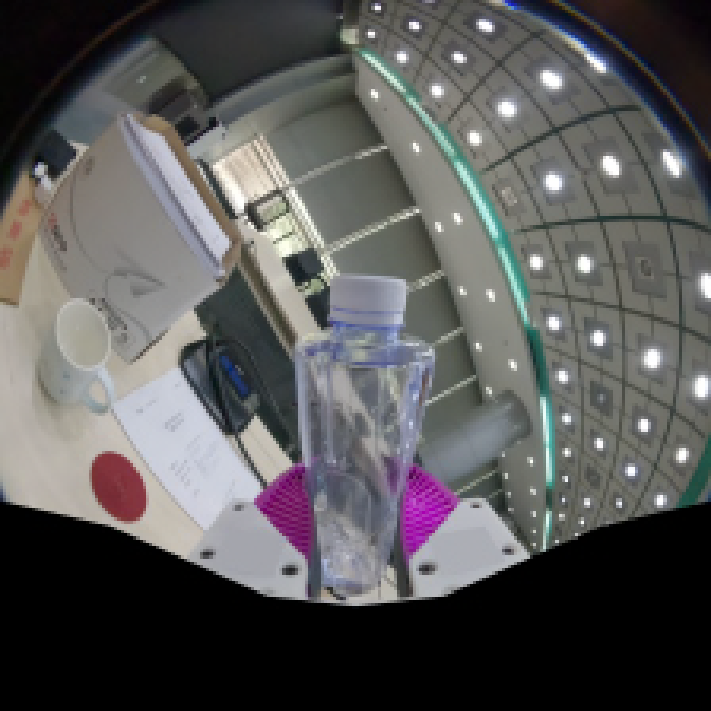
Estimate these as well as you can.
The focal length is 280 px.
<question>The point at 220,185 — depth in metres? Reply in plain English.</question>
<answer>The picture puts the point at 220,185 at a depth of 3.76 m.</answer>
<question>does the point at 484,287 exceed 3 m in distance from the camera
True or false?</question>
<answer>true</answer>
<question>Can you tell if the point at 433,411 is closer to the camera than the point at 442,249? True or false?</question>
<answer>false</answer>
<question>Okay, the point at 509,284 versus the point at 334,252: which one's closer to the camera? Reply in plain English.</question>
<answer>In the comparison between the point at 509,284 and the point at 334,252, the closer to the camera is the point at 509,284.</answer>
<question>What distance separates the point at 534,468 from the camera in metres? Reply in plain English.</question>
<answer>From where the picture was taken, the point at 534,468 is about 4.35 m away.</answer>
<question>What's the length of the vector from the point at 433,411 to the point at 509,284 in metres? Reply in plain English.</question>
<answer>The segment joining the point at 433,411 and the point at 509,284 has a length of 4.11 m.</answer>
